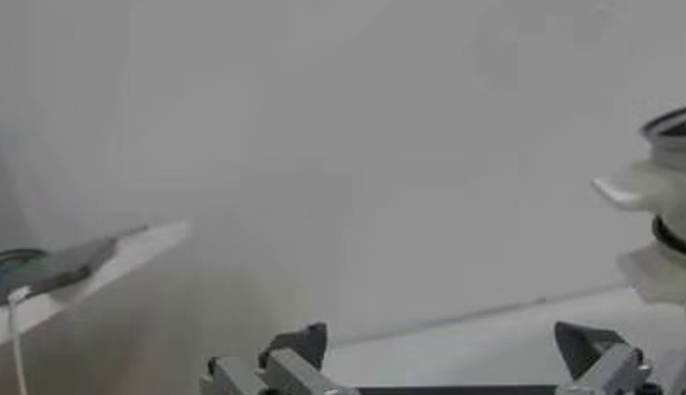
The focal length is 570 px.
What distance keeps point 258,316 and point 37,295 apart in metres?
0.392

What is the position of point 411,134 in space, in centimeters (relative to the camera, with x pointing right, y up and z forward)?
(8.6, 7.8, 70.2)

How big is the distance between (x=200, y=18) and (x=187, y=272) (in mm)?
331

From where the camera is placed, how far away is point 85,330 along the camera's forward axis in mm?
841

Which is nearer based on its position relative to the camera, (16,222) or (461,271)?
(461,271)

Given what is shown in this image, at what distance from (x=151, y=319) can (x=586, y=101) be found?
0.640 meters

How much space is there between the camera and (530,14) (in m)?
0.650

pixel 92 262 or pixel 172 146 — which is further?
pixel 172 146

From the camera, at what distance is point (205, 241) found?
782 millimetres

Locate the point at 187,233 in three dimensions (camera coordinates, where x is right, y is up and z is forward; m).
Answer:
(-0.196, -0.046, 0.760)

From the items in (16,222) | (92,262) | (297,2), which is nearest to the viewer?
(92,262)

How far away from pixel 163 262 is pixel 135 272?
0.145 feet

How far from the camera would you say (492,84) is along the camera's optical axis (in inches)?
26.47

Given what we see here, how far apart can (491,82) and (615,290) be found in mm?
298

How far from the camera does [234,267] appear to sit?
30.70 inches

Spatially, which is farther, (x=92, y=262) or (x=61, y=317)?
(x=61, y=317)

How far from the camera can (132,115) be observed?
2.535 feet

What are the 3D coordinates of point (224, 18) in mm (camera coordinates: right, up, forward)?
(-144, 221, 727)

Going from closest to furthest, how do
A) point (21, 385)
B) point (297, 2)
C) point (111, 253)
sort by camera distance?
point (21, 385), point (111, 253), point (297, 2)

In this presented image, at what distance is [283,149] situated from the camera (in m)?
0.739

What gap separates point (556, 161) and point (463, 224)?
137 millimetres

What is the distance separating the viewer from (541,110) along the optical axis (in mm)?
665

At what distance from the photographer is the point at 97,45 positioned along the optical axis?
76.7 centimetres
